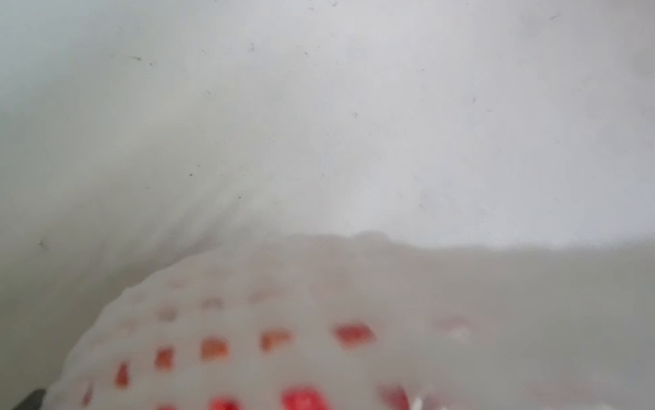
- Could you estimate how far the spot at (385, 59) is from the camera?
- 16.6 cm
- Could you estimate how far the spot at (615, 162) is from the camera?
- 17.2 cm
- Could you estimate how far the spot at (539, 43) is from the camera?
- 18.2 cm
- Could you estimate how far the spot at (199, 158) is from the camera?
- 14.3 cm
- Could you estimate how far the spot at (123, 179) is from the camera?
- 13.7 cm
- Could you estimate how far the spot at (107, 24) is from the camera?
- 15.0 cm
